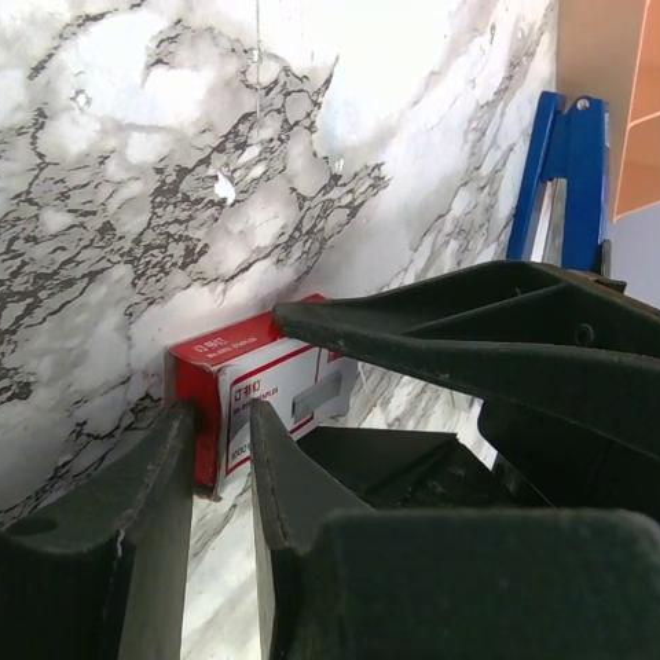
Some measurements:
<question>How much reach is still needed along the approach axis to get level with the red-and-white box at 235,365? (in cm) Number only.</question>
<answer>0.7</answer>
